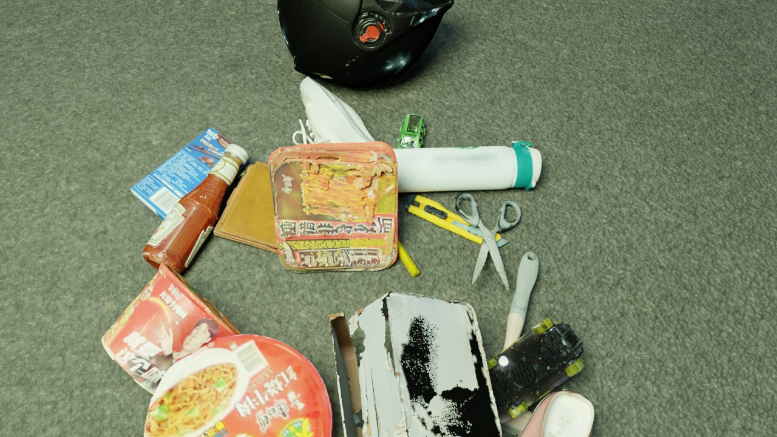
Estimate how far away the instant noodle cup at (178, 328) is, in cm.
65.8
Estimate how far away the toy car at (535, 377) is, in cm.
64.4
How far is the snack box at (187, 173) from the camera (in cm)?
84.2
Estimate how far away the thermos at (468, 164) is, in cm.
82.5
